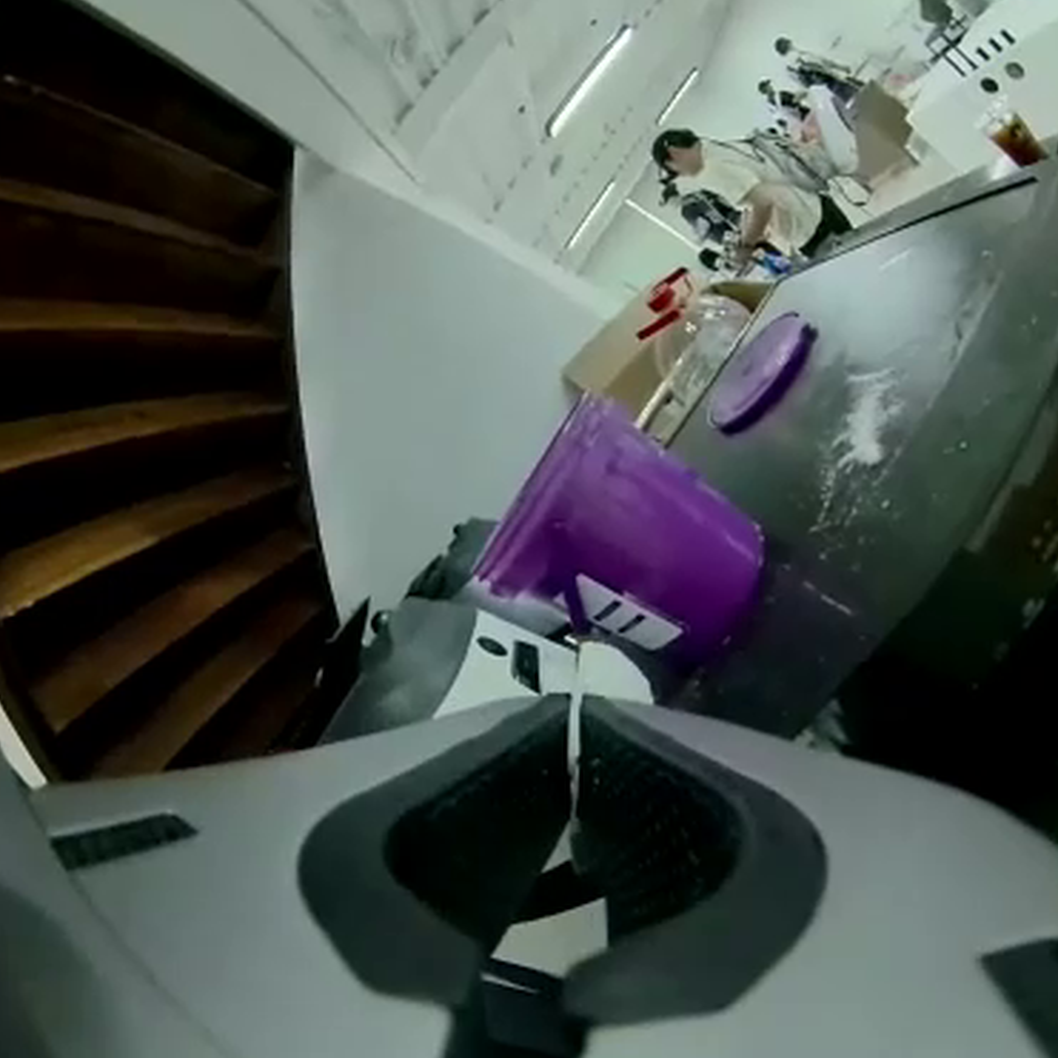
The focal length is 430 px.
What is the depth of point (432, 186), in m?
2.391
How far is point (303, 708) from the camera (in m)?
1.397
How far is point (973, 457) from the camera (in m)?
0.162
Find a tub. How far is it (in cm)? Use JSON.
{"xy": [620, 517], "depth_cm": 25.0}
